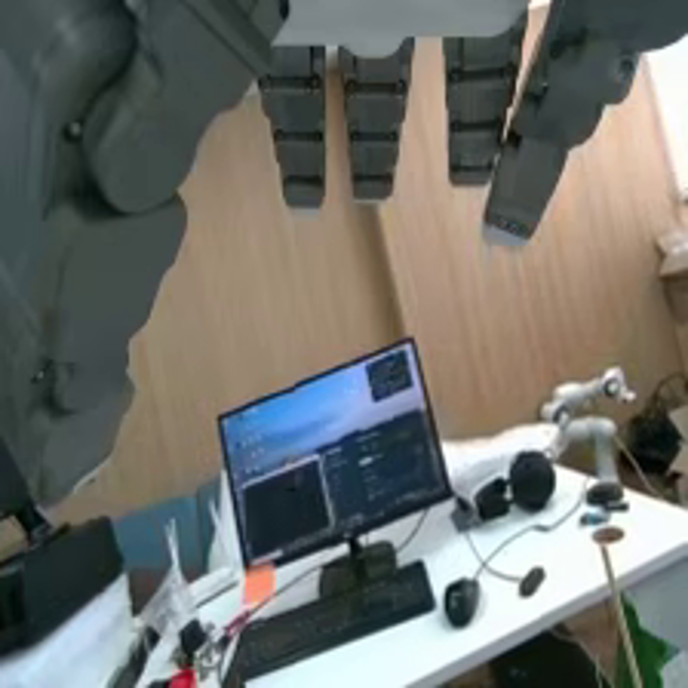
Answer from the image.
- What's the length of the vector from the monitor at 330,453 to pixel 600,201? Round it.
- 281 cm
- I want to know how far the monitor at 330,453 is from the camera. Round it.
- 108 cm
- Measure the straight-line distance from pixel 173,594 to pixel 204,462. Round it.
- 172 cm
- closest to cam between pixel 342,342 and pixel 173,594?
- pixel 173,594
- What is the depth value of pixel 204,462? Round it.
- 271 cm
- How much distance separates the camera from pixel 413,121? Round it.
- 276 cm
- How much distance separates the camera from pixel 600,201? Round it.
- 297 cm
